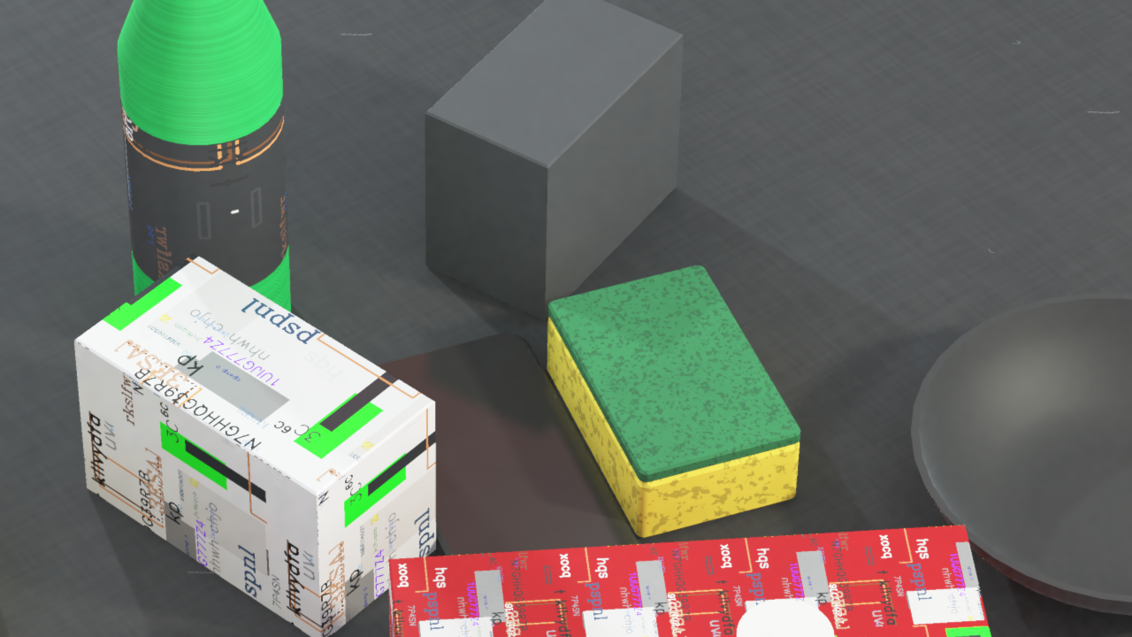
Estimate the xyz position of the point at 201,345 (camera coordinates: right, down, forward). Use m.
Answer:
(-0.132, 0.010, 1.507)

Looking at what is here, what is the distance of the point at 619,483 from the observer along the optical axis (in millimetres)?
1552

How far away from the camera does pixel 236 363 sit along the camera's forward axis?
4.924 feet

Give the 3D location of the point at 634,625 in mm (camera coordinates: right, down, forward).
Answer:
(23, 105, 1427)

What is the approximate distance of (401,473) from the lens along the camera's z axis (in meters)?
1.495

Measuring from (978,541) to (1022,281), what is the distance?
188 millimetres

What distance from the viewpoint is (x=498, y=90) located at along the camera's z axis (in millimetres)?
1609

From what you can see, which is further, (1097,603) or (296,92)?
(296,92)

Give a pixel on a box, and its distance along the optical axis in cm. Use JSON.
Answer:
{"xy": [257, 444], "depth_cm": 147.1}

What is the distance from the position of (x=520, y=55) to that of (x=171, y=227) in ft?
0.525

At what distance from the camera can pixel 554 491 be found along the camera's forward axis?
1.554 meters

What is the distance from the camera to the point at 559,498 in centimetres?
155.1

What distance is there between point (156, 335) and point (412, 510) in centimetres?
11.2

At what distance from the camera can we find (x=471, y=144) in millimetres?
1595

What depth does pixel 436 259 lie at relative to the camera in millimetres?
1648

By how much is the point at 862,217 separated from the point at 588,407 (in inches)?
6.87

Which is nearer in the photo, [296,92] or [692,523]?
[692,523]
